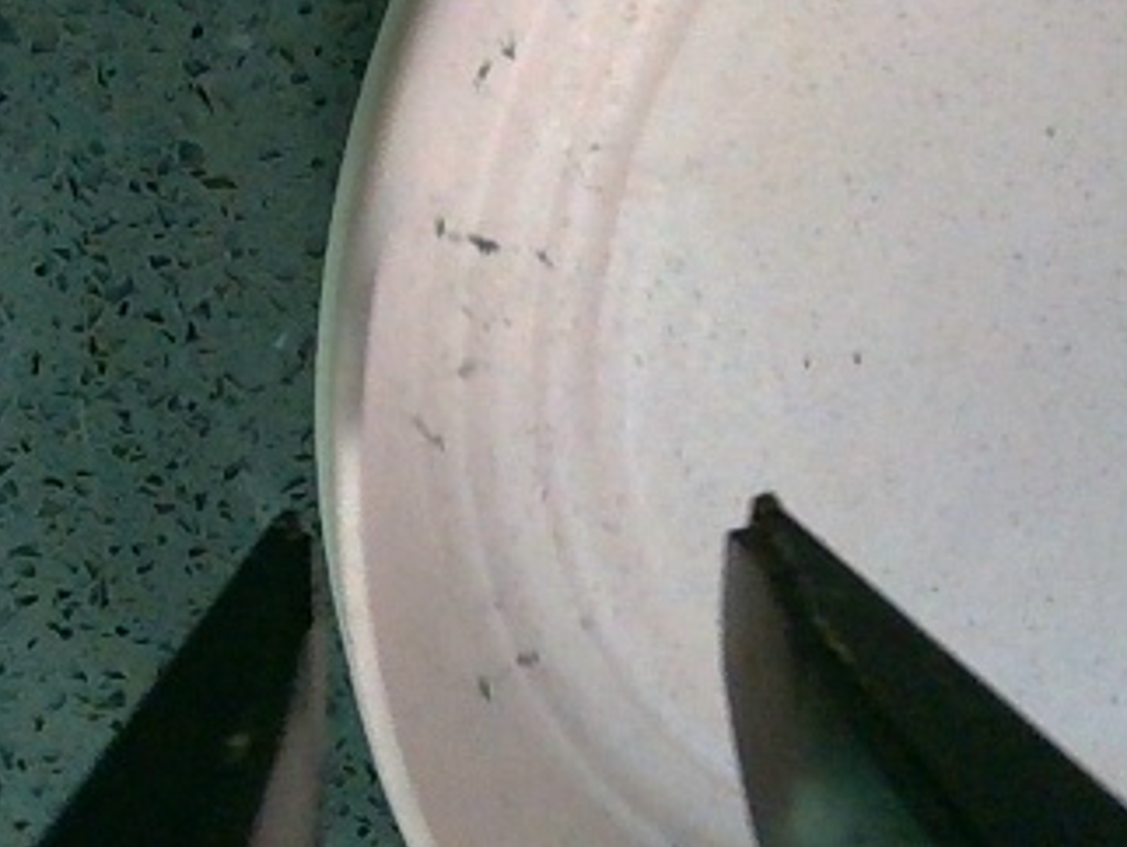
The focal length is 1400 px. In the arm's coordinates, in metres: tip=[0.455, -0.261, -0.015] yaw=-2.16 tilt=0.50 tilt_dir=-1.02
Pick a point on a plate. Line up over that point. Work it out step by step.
Plate: pixel (925, 113)
Where the gripper would land: (375, 441)
Gap right in the picture ~ 0.070 m
Gap up in the picture ~ 0.035 m
Picture right, in the arm's axes = (cos(yaw), sin(yaw)) = (cos(-2.16), sin(-2.16)) = (-0.556, -0.831)
Picture up, in the arm's axes = (-sin(yaw), cos(yaw)) = (0.831, -0.556)
Move = gap right * picture right + gap up * picture up = 0.070 * (-0.556, -0.831) + 0.035 * (0.831, -0.556) = (-0.010, -0.078) m
Goal = tip + move = (0.455, -0.261) + (-0.010, -0.078) = (0.445, -0.339) m
Distance to move = sqrt((-0.010)**2 + (-0.078)**2) = 0.079 m
Lined up before moving (within 0.02 m)? 0.079 >= 0.02, so no
